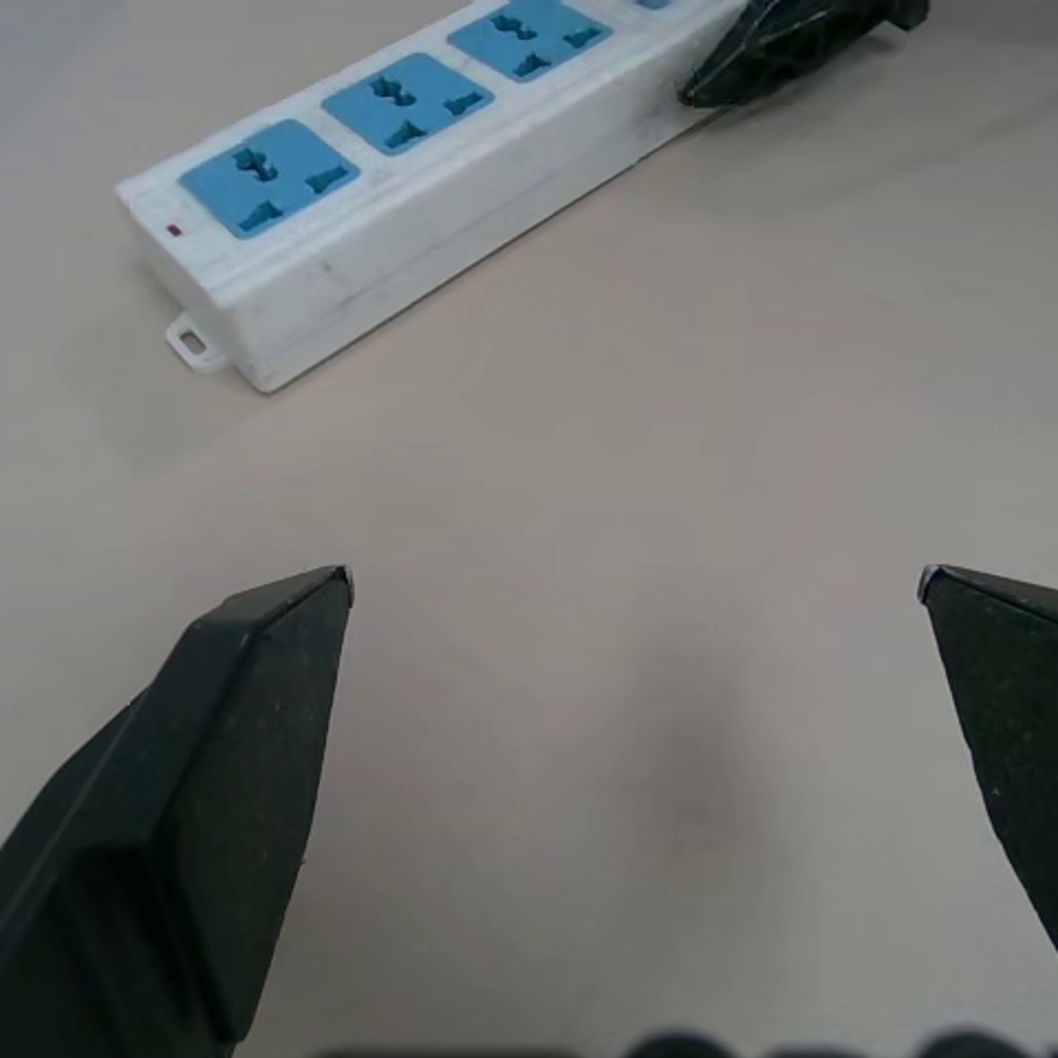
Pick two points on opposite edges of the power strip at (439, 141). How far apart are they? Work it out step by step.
Physical span ≈ 5.8 cm
Edges: (391, 47), (494, 247)
Span in pixels = √((494 - 391)² + (247 - 47)²) = 225 px
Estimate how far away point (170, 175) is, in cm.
19.7
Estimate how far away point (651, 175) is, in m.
0.248
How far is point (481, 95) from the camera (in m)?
0.207
